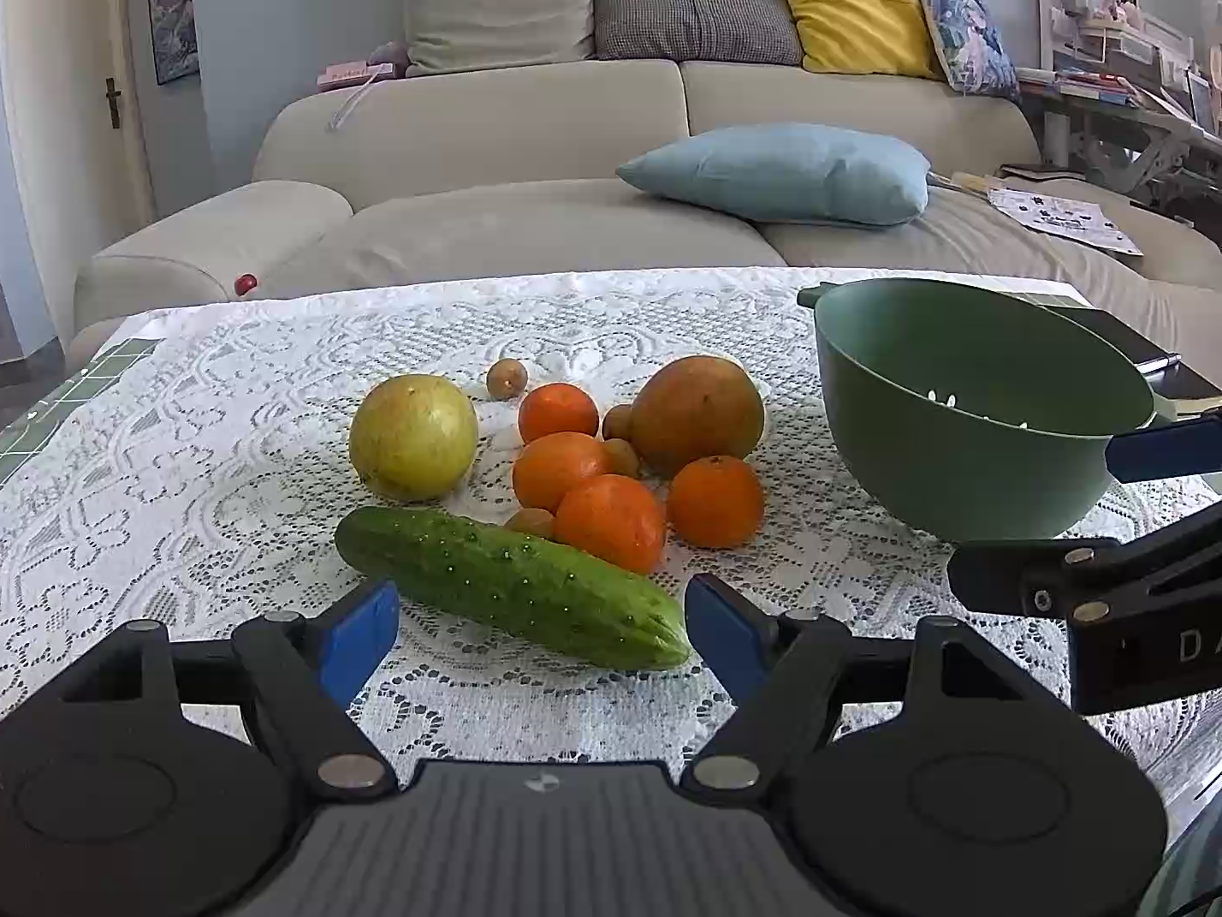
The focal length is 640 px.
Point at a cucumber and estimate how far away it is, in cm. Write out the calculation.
Pixel: (539, 590)
Opposite edges: (500, 628), (531, 536)
Apparent size = √((531 − 500)² + (628 − 536)²) = 97 px
Physical size ≈ 3.7 cm
Depth = focal length × physical size / apparent size = 640 × 3.7 / 97 = 24.4 cm
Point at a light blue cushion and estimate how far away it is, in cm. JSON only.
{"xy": [758, 173], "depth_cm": 80.1}
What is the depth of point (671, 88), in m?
1.24
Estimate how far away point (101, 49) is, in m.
1.99
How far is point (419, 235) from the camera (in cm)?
85.4
